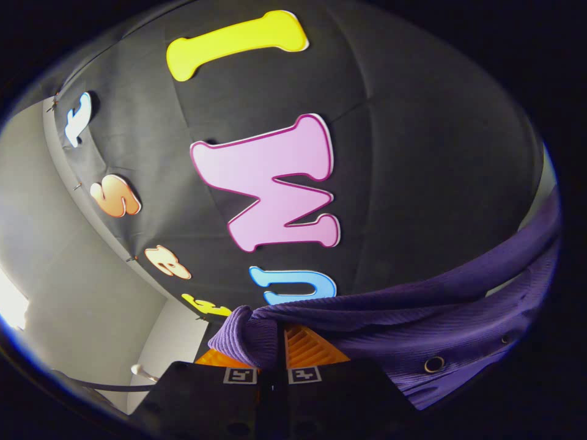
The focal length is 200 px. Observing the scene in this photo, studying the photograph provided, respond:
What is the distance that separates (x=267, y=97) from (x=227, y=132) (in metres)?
0.113

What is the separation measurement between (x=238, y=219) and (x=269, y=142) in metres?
0.231

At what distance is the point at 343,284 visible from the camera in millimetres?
605

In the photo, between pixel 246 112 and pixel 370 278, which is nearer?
pixel 246 112

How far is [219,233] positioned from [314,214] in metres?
0.269

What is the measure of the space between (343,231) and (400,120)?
319 millimetres

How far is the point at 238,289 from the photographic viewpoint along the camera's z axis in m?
0.699

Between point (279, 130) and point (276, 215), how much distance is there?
21.8 cm

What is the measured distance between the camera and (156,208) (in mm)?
481

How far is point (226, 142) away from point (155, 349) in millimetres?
2169

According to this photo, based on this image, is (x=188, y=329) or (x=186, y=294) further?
(x=188, y=329)

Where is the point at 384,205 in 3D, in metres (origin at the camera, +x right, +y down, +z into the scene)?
(0.211, -0.040, 0.416)

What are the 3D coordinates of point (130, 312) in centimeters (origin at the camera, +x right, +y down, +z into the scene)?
(-154.4, 103.4, 118.7)

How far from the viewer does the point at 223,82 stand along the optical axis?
262 mm

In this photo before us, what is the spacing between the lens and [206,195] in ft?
1.427

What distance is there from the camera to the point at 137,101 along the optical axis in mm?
265

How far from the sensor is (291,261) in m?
0.554

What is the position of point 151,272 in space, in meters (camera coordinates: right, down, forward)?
(-0.718, 0.309, 0.771)

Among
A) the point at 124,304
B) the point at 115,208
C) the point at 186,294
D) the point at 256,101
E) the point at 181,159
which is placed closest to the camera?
the point at 256,101

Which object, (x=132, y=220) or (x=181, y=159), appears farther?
(x=132, y=220)

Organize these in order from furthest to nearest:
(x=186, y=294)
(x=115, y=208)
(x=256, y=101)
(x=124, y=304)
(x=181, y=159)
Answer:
(x=124, y=304) → (x=186, y=294) → (x=115, y=208) → (x=181, y=159) → (x=256, y=101)

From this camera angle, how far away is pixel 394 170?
35.8cm

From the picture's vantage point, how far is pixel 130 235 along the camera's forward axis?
0.598 m
